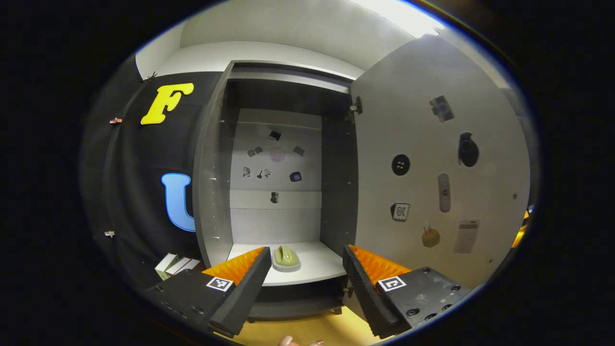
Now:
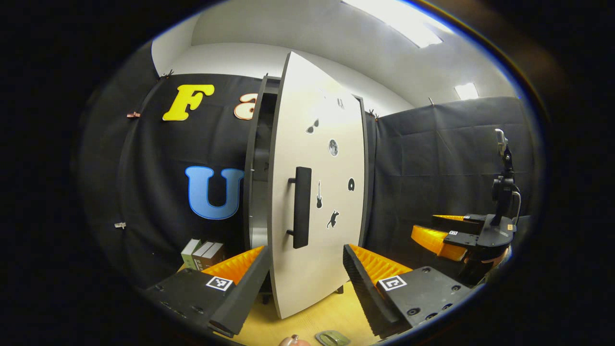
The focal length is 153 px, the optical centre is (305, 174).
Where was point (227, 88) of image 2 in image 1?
[207, 85]
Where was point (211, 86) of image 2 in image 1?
[190, 85]
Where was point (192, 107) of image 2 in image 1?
[169, 108]
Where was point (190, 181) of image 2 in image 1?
[166, 190]
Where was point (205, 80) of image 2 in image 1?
[186, 79]
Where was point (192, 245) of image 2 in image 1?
[167, 261]
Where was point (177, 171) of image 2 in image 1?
[153, 179]
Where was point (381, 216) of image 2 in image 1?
hidden
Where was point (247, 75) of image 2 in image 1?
hidden
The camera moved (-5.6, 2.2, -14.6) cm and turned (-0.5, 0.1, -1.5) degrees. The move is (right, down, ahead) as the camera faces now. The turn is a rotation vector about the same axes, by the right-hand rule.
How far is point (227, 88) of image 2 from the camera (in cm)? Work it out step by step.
Match in image 1: (207, 85)
Lens distortion: too large to triangulate
Depth ≈ 78.5 cm
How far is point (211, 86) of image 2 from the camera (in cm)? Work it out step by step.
Match in image 1: (190, 85)
Lens distortion: too large to triangulate
Depth ≈ 72.4 cm
